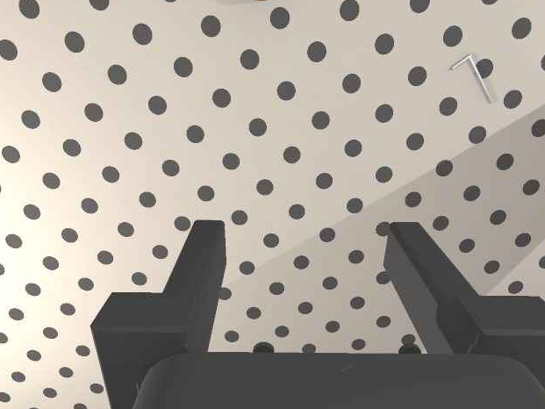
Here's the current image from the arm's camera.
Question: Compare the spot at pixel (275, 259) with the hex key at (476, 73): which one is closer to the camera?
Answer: hex key at (476, 73)

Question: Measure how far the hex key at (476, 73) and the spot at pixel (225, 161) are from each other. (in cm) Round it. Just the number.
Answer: 26

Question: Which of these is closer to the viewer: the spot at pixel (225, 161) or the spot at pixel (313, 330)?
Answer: spot at pixel (225, 161)

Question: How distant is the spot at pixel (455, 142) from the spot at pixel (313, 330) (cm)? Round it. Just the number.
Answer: 28

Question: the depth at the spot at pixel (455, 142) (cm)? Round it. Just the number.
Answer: 38

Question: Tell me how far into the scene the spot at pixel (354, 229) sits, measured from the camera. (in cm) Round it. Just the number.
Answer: 41

